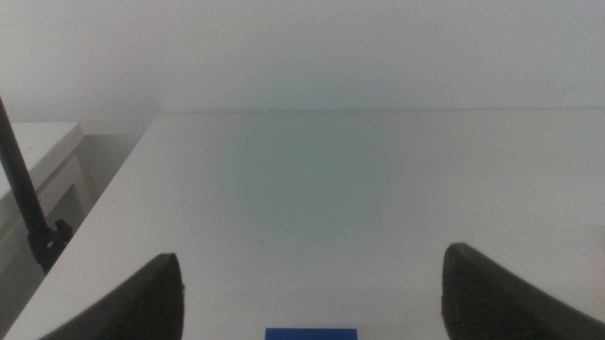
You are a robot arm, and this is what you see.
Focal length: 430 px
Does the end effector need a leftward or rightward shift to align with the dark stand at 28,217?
left
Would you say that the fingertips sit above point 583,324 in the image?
yes
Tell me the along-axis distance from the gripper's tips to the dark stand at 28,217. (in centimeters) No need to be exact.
31 cm
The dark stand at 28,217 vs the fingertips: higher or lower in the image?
higher
